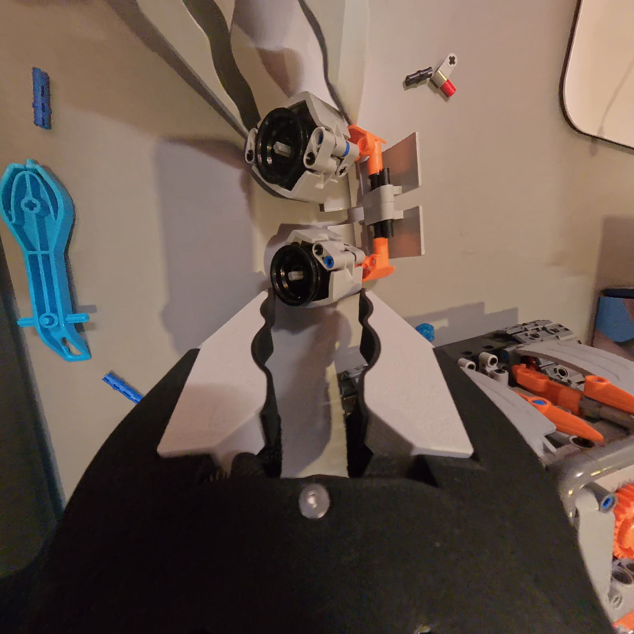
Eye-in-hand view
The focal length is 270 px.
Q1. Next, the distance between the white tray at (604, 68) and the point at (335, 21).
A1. roughly 23 cm

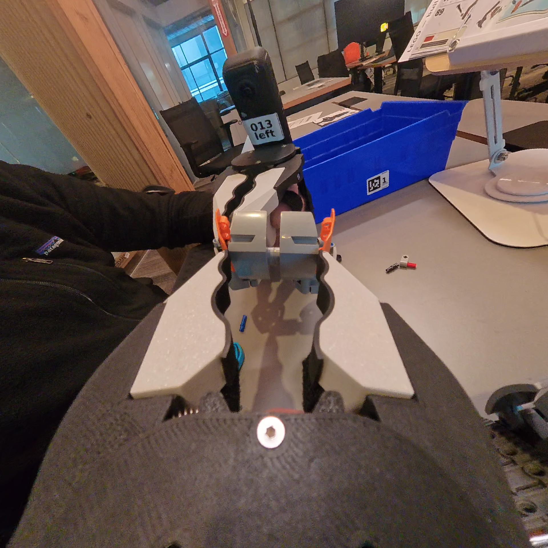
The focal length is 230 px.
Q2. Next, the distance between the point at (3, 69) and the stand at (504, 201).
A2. roughly 393 cm

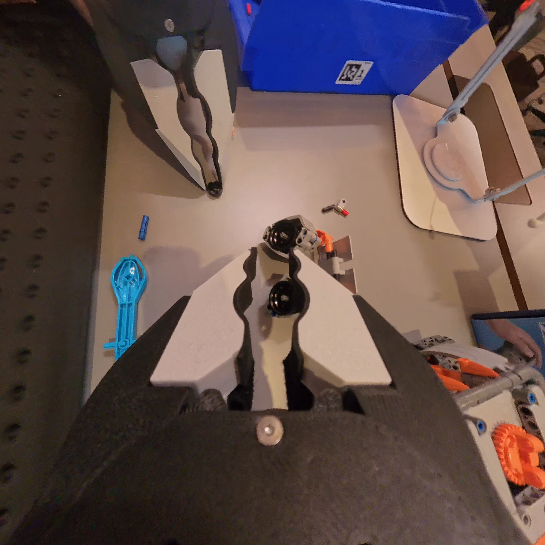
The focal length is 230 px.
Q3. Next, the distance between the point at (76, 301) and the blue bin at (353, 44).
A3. roughly 38 cm

